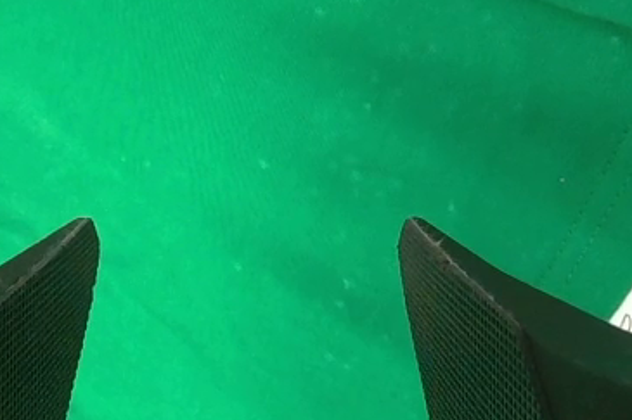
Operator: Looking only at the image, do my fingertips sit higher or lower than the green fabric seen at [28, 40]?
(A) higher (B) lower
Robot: B
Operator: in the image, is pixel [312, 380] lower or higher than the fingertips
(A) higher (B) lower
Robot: B
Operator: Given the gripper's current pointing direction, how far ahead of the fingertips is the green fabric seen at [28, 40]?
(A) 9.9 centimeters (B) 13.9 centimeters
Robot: B
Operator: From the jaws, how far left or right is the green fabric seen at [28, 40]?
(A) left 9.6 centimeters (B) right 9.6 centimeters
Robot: A
